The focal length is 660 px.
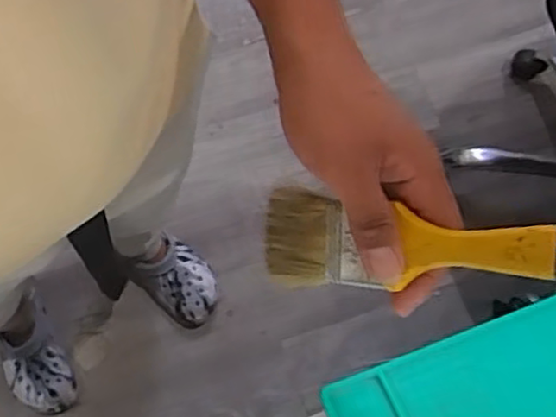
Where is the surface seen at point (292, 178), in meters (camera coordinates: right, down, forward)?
(0.021, -0.064, 1.382)

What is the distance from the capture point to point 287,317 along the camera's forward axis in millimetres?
1366

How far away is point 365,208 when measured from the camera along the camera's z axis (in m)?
0.353

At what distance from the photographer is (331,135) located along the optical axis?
1.142ft

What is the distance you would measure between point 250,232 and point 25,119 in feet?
3.775

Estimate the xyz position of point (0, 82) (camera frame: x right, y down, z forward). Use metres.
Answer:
(-0.091, -0.041, 0.203)

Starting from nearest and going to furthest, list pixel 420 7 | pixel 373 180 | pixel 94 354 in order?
1. pixel 373 180
2. pixel 94 354
3. pixel 420 7

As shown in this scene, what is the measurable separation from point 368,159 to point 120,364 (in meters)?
0.981

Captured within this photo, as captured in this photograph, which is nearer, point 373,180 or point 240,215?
point 373,180

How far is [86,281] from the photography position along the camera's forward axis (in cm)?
126.4

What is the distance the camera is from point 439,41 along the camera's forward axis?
161.9 centimetres

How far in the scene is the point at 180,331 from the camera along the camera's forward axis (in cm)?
127.9

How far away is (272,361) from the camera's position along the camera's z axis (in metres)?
1.255

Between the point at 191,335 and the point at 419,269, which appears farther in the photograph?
the point at 191,335

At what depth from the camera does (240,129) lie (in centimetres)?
142.1

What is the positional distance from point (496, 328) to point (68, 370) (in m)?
0.848

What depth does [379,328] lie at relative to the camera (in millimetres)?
1379

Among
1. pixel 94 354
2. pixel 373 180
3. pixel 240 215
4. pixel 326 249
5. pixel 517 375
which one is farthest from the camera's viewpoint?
pixel 240 215

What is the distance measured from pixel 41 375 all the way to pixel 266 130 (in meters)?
0.671

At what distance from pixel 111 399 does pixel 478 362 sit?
825 mm

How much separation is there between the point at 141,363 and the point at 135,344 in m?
0.041

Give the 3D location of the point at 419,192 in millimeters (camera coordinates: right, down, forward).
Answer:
(70, -9, 365)
